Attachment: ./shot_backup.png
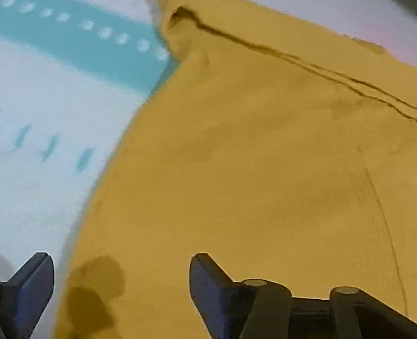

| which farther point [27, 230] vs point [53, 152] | point [53, 152] |
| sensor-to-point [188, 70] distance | 12.8 in |
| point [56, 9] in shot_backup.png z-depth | 12.4 in |
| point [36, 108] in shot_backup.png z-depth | 9.1 in |
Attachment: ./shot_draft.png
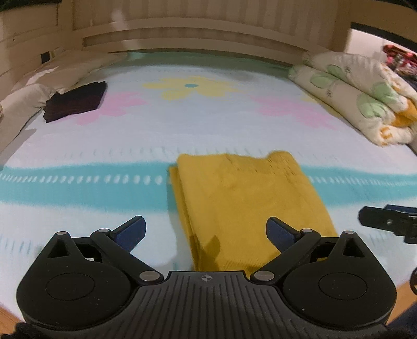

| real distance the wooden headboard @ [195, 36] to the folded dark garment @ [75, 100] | 33.0 in |
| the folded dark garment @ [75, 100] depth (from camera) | 18.9 in |
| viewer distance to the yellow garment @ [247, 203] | 9.3 in |
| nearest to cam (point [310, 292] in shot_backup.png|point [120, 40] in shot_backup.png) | point [310, 292] in shot_backup.png |
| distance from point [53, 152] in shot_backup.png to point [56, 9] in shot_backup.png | 6.5 in |
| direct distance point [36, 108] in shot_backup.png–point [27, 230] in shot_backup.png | 3.3 in |
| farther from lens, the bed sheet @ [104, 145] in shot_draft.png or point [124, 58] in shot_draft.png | point [124, 58] in shot_draft.png |
